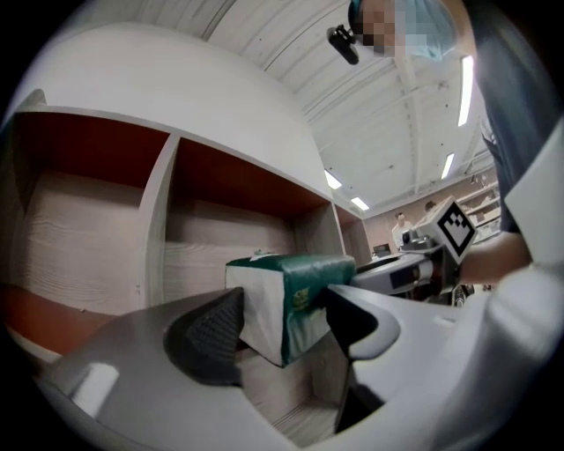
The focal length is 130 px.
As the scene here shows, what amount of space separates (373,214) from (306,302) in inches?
201.09

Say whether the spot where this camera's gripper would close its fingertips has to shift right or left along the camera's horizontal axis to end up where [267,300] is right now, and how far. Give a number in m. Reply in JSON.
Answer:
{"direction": "left", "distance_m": 0.021}

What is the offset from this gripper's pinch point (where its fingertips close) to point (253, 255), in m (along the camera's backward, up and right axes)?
(-0.161, -0.012, -0.071)

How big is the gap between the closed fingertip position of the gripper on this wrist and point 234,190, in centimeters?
18.0

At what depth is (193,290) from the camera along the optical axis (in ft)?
0.572

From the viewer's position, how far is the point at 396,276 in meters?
0.116

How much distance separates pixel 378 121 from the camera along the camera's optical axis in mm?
1462

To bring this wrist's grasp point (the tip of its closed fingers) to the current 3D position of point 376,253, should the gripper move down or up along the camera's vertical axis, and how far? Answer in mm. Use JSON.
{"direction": "down", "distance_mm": 820}

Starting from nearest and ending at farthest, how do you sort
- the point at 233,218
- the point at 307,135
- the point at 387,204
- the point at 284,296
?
the point at 284,296 → the point at 233,218 → the point at 307,135 → the point at 387,204

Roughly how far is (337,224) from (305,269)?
0.205m

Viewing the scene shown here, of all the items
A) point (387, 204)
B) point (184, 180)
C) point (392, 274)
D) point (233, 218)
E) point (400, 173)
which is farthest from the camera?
point (387, 204)

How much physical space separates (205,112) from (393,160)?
3436 millimetres

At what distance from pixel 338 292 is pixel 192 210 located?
0.833 ft

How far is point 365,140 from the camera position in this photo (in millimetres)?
1823

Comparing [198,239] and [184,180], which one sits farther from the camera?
[198,239]

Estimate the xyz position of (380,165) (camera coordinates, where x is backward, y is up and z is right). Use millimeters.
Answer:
(-2381, 1282, 2114)

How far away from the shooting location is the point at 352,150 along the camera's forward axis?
203.4 cm

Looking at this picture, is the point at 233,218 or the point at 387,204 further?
the point at 387,204

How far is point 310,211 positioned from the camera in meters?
0.338

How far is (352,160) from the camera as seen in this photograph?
89.56 inches

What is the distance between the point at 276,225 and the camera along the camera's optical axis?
341 mm

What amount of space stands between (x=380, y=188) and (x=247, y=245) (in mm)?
4181

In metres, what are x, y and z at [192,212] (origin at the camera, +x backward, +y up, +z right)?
(-0.213, 0.020, -0.164)

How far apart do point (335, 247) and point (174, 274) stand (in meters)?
0.302

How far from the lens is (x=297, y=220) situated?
370 mm

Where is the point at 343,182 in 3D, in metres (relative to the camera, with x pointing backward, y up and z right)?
(-2.967, 0.990, 1.445)

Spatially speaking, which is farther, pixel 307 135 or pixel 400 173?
pixel 400 173
